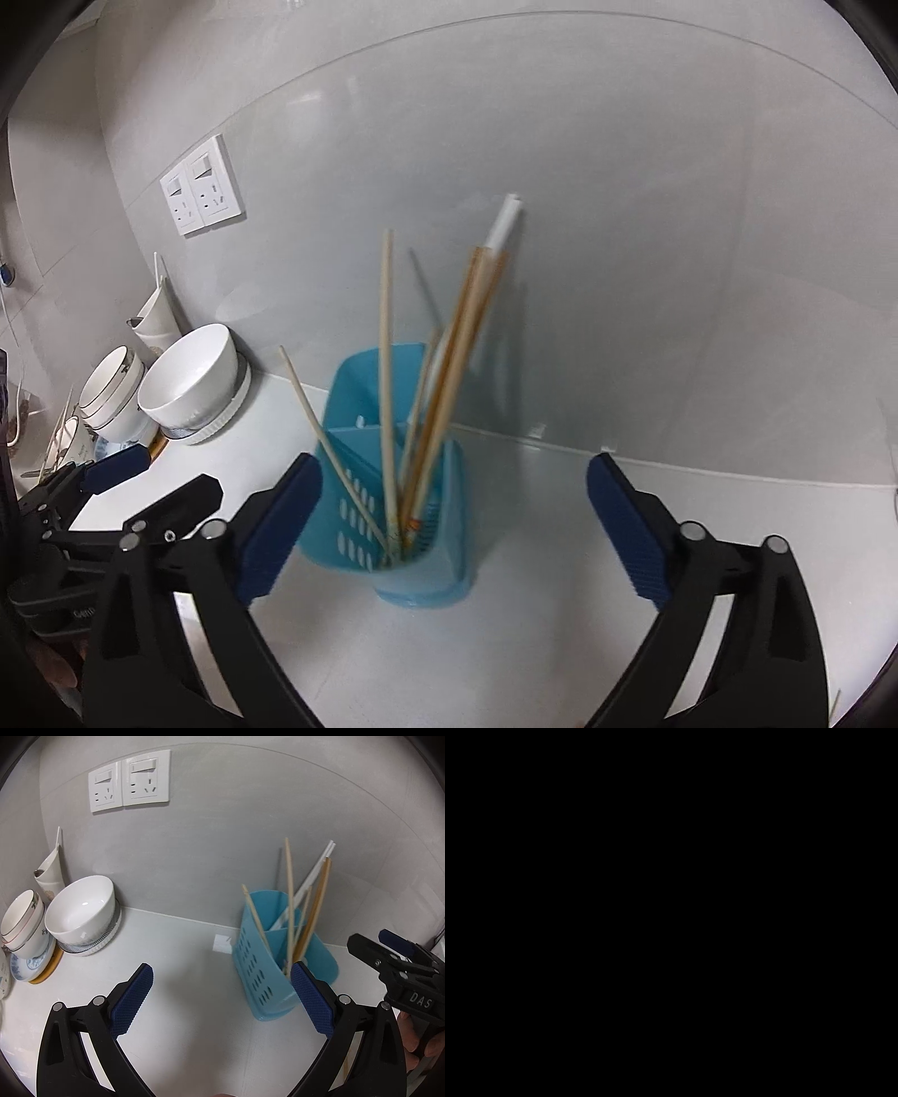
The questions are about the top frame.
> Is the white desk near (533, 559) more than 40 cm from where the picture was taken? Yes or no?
no
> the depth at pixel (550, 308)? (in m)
0.217 m
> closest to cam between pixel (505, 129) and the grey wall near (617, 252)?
pixel (505, 129)
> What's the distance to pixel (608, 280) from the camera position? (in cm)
18.7 cm
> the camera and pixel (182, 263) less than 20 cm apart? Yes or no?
no
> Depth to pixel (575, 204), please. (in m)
0.164 m
